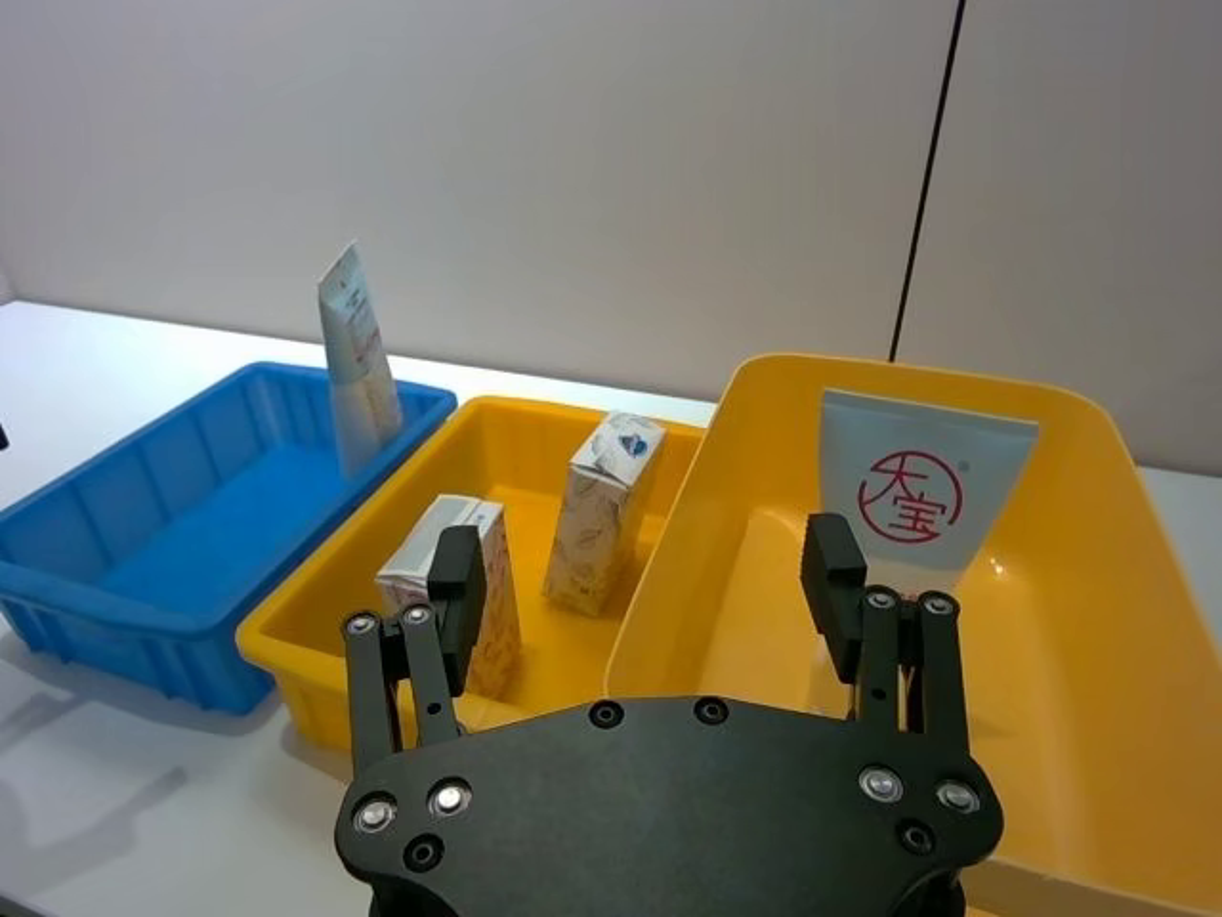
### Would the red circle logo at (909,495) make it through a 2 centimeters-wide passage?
No.

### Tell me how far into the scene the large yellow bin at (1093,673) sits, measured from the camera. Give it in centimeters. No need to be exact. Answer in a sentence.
The large yellow bin at (1093,673) sits 34 centimeters from the camera.

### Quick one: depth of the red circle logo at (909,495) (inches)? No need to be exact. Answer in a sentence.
The red circle logo at (909,495) lies at roughly 11 inches from the camera.

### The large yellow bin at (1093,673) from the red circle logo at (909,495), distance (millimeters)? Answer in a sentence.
distance from the large yellow bin at (1093,673) to the red circle logo at (909,495) is roughly 144 millimeters

